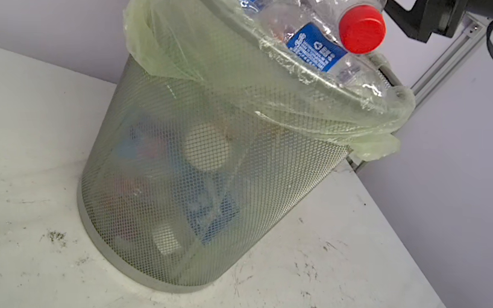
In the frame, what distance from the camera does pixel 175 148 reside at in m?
0.350

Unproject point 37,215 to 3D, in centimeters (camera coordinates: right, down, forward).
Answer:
(-22.6, 6.2, 40.9)

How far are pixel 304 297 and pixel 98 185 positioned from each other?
0.327 m

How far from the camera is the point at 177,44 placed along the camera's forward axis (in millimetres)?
306

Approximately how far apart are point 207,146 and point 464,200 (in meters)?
0.718

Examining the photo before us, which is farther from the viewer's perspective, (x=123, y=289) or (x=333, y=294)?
(x=333, y=294)

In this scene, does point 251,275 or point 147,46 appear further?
point 251,275

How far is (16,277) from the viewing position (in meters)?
0.353

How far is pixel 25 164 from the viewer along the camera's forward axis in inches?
17.47

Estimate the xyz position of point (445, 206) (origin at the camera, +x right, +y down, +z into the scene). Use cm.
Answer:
(39.5, 9.9, 91.5)

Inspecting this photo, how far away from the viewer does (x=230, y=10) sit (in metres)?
0.273

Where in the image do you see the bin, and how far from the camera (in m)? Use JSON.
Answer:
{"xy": [208, 190], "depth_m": 0.363}

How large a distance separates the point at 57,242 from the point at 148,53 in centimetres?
21.5

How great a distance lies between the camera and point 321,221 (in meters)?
0.754

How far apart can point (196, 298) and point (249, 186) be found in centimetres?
17.7

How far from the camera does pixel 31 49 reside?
59.9cm

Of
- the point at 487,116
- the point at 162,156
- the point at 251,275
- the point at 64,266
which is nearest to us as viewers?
the point at 162,156

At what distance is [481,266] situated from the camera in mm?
846
